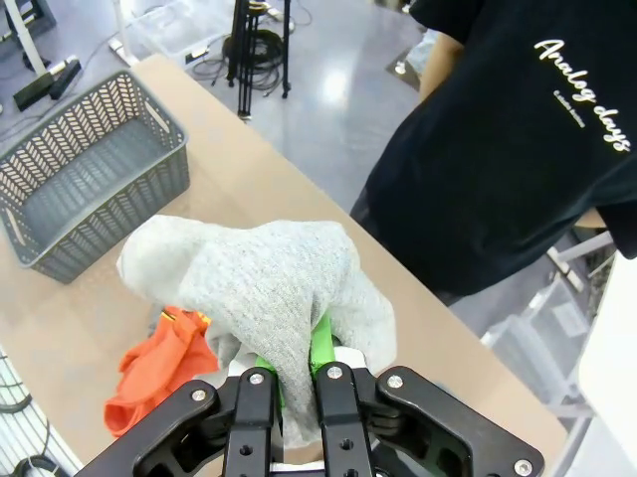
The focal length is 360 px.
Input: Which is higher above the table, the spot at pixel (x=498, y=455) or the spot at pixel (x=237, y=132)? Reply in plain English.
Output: The one that's higher is the spot at pixel (x=498, y=455).
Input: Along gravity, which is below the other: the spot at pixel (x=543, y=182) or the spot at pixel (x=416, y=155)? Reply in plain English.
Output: Of the spot at pixel (x=543, y=182) and the spot at pixel (x=416, y=155), the spot at pixel (x=416, y=155) is lower.
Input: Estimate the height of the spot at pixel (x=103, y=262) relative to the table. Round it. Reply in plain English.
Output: Measured up from the table, the spot at pixel (x=103, y=262) is at 0 cm.
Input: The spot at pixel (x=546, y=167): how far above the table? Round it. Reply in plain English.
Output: The spot at pixel (x=546, y=167) is 28 cm above the table.
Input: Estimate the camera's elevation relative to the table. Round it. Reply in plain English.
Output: The camera is 53 cm above the table.
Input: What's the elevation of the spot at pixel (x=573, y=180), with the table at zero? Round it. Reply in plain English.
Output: Relative to the table, the height of the spot at pixel (x=573, y=180) is 29 cm.
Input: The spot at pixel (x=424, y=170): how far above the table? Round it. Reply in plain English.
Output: Measured up from the table, the spot at pixel (x=424, y=170) is at 11 cm.
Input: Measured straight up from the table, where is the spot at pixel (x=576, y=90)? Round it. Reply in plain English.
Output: Relative to the table, the height of the spot at pixel (x=576, y=90) is 37 cm.
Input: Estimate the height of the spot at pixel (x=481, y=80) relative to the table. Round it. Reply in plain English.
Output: Measured up from the table, the spot at pixel (x=481, y=80) is at 29 cm.
